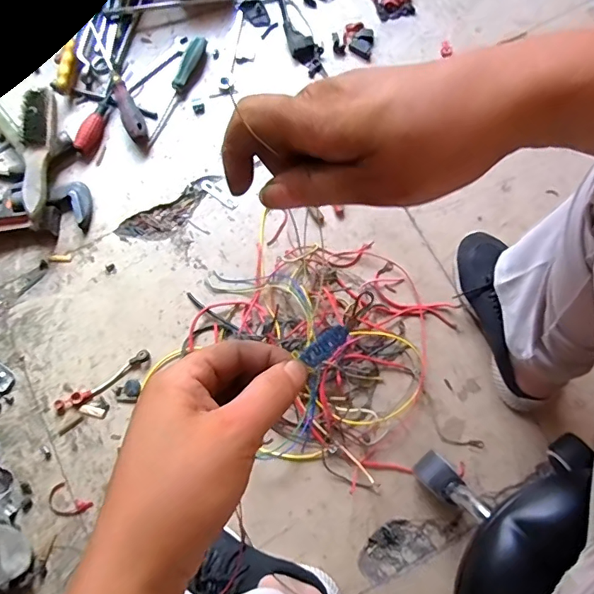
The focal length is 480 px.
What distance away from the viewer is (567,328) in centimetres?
46.5

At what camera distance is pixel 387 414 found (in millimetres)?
650

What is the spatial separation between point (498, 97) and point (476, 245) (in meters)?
0.511

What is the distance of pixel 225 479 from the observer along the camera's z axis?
0.204 meters

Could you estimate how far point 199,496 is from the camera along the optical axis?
0.198 metres

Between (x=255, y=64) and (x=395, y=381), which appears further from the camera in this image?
(x=255, y=64)

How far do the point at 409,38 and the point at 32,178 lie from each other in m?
0.616

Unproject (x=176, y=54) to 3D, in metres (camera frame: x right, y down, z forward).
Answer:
(-0.195, -0.392, 0.784)

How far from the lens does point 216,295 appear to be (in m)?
0.700

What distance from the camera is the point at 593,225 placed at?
34.2cm

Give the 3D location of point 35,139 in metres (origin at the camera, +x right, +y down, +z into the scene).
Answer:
(-0.385, -0.231, 0.711)

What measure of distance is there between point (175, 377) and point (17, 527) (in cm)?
55.9

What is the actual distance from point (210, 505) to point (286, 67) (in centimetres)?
74.3

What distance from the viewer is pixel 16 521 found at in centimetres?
62.8

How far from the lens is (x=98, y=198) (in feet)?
2.419

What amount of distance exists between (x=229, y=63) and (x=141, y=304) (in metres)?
0.416

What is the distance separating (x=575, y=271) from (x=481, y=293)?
265 mm

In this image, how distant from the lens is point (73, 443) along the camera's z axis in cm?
65.8

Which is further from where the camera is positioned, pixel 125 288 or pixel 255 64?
pixel 255 64

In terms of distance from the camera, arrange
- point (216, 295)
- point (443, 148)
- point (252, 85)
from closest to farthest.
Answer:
point (443, 148) → point (216, 295) → point (252, 85)

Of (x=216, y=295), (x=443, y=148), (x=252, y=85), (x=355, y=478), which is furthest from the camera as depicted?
(x=252, y=85)

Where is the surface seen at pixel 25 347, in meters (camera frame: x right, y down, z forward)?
(-0.386, 0.072, 0.688)

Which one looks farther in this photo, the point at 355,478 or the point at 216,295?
the point at 216,295
